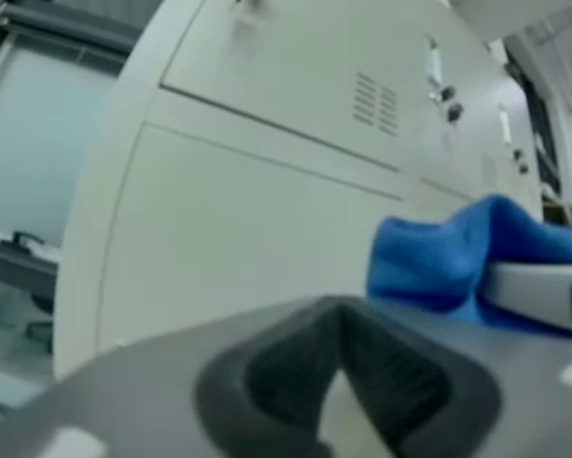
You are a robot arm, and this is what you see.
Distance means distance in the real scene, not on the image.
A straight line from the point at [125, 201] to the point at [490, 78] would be 28.4 in long.
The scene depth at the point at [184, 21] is 6.6 in.
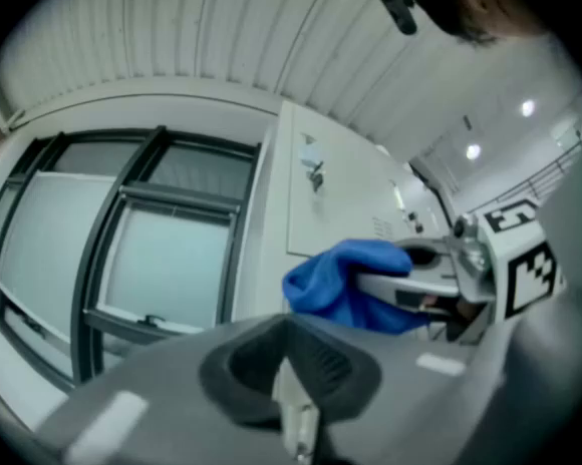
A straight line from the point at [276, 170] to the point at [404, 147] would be 73.7 in long.
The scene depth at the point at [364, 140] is 18.3 in.
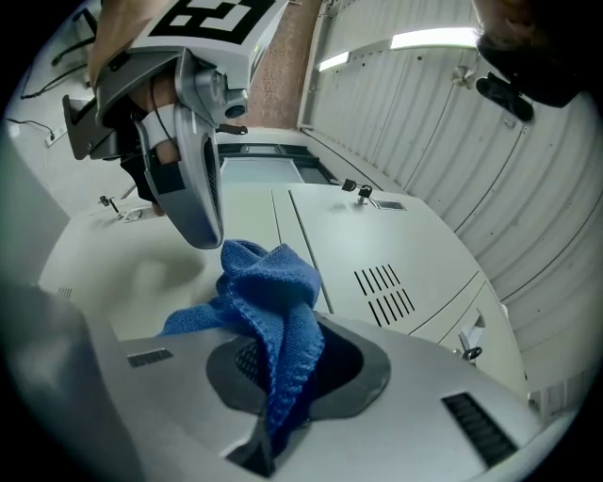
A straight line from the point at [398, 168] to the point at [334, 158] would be 44.8 in long.
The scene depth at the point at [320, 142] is 103.4 in.
